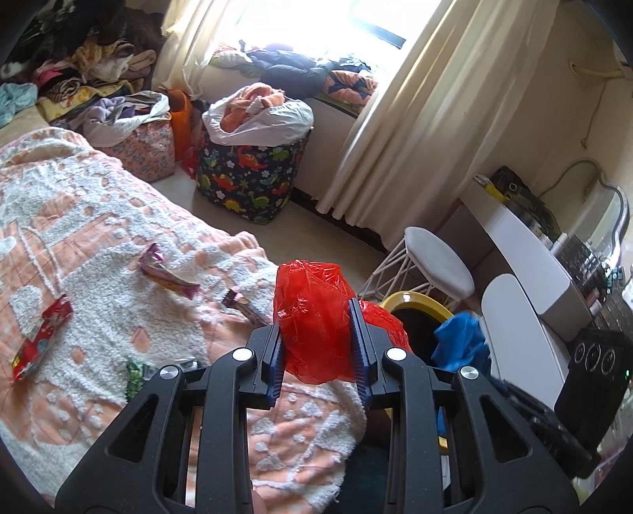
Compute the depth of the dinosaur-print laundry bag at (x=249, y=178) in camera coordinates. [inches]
40.0
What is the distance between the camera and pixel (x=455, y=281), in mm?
727
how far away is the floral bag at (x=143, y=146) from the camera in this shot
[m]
0.881
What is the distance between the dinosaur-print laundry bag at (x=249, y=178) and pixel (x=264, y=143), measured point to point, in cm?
17.7
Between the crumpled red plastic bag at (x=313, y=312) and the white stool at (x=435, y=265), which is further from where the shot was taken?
white stool
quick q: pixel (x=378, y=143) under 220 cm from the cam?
Yes
